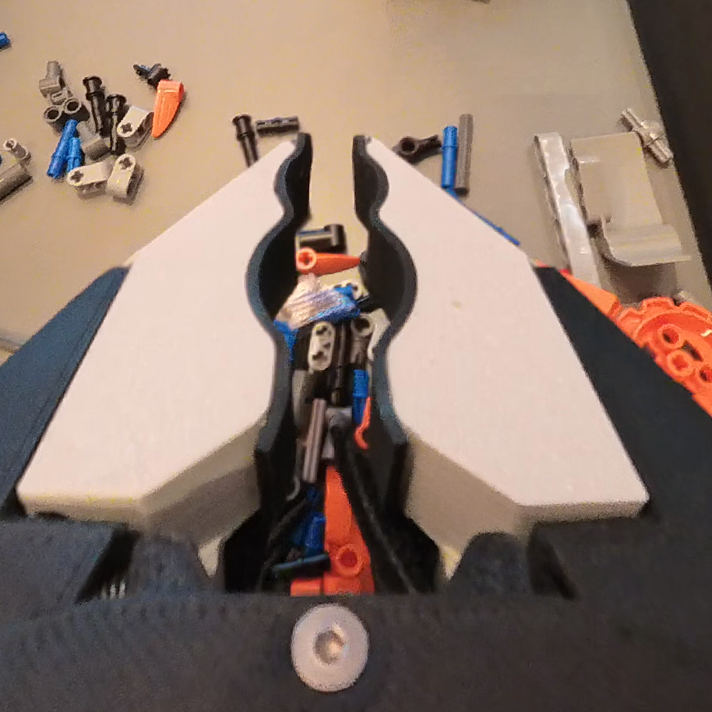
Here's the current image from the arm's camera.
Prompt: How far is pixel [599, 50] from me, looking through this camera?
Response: Roughly 0.222 m from the viewpoint.

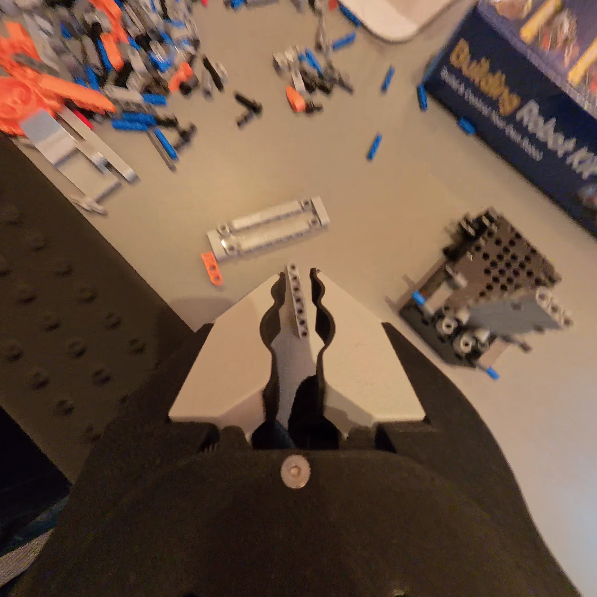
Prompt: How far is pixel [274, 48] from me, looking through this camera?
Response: Roughly 0.214 m from the viewpoint.

